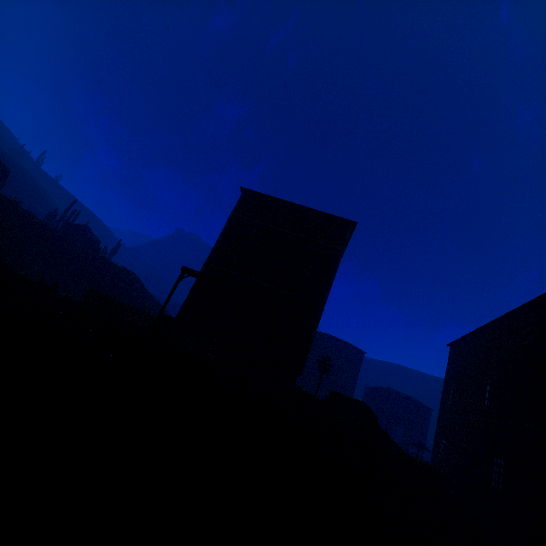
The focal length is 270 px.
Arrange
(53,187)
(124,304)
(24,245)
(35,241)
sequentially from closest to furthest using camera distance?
(124,304) → (24,245) → (35,241) → (53,187)

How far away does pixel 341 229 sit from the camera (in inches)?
714

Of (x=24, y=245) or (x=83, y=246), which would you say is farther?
(x=83, y=246)

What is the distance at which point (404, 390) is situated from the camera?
78.8 meters

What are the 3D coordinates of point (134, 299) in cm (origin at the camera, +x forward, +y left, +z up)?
(2994, 1520, -295)

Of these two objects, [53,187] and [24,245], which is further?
[53,187]

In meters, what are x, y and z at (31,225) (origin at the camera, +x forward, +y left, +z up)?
(24.19, 21.43, 4.20)

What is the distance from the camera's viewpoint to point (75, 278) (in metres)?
25.8

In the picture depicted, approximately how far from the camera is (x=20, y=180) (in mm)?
48625

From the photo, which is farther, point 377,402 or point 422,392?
point 422,392

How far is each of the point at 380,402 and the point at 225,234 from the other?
1492 inches

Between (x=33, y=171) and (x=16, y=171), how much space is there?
23595mm

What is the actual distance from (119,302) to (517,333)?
2038 cm

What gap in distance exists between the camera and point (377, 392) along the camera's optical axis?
139 feet

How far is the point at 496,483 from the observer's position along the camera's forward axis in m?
14.2

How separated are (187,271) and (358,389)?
257 feet

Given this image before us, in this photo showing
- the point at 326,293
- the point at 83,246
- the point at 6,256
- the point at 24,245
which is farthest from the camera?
the point at 83,246

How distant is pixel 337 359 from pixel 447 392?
65.6ft

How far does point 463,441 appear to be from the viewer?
17.5 m

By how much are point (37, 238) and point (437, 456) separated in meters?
37.7

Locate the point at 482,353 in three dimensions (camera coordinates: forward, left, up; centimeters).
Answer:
(1847, -1417, -545)

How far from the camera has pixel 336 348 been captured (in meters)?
42.3

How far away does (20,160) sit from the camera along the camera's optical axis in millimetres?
63656
